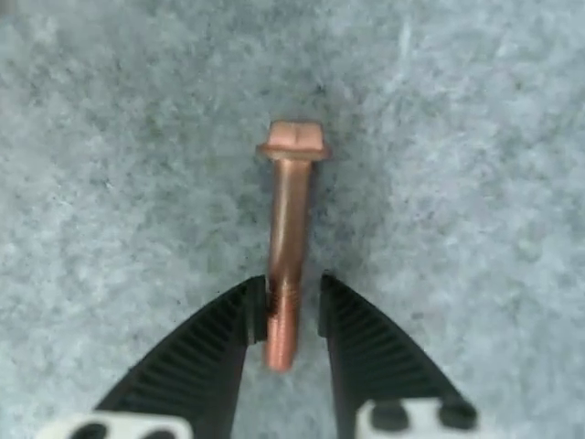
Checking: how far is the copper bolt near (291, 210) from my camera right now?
4.4 inches.
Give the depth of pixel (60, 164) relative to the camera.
4.9 inches.
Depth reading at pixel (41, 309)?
5.3 inches.
